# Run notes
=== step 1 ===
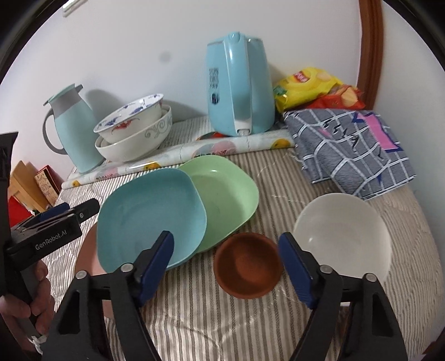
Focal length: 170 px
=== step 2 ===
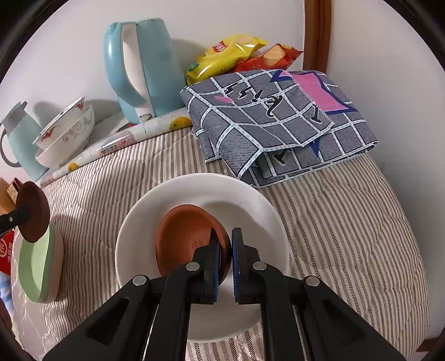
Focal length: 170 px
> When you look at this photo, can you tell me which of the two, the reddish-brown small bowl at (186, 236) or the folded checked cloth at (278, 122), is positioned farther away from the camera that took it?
The more distant is the folded checked cloth.
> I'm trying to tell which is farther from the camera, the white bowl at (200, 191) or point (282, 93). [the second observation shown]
Point (282, 93) lies farther out.
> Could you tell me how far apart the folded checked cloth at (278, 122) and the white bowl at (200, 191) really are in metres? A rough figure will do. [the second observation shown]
Estimated: 0.14 m.
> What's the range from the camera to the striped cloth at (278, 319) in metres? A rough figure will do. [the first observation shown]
Maybe 0.14 m.
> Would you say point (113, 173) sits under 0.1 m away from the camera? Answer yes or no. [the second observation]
no
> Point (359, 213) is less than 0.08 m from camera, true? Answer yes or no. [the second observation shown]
no
